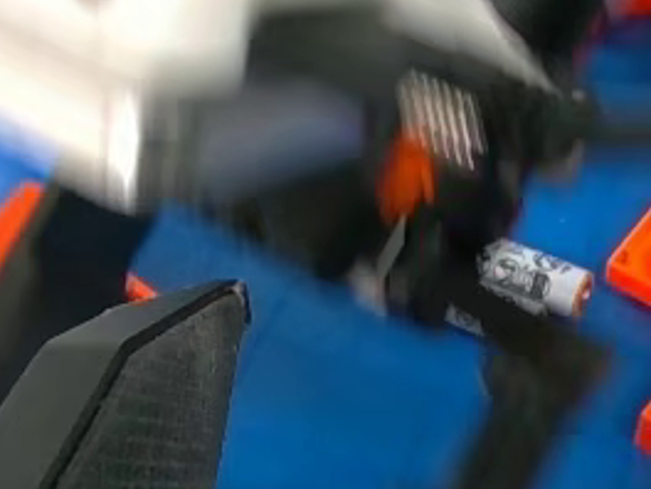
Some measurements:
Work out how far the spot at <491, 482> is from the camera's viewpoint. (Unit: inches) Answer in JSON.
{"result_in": 5.3}
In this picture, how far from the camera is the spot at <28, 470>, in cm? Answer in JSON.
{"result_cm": 6.8}
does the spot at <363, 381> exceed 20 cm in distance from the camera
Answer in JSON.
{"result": true}
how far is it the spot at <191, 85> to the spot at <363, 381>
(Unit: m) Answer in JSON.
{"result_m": 0.153}
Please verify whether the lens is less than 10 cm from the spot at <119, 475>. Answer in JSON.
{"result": true}
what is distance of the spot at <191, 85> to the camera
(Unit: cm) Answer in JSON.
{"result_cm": 9.9}
